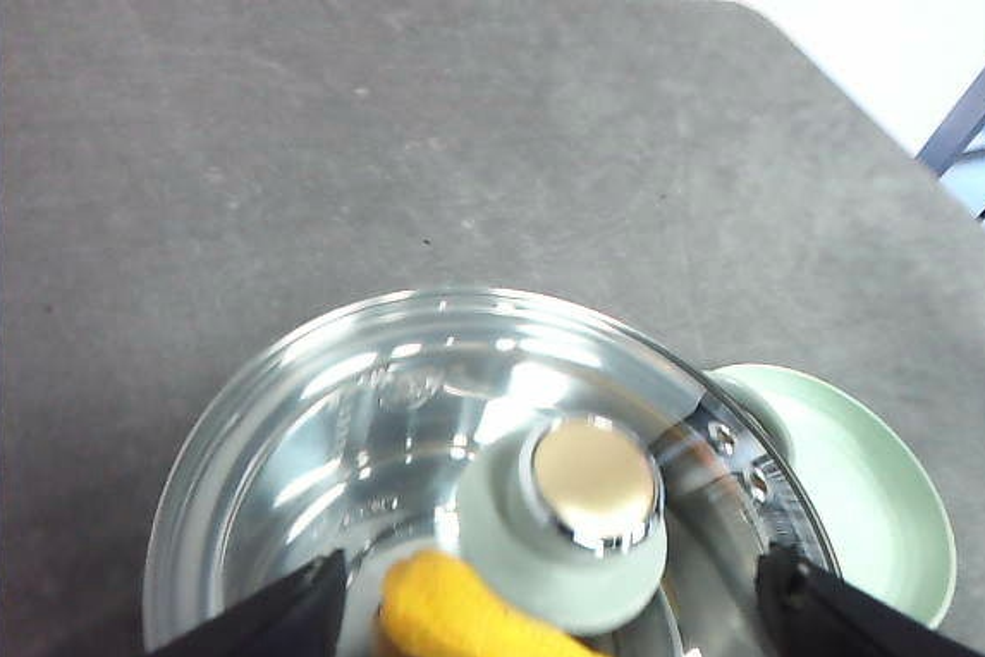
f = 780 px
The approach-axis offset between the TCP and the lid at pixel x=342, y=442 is 17.9 cm.
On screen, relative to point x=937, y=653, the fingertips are higher.
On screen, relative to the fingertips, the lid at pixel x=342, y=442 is higher.
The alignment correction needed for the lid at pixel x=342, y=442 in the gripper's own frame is 8.7 cm to the left and 5.1 cm down.
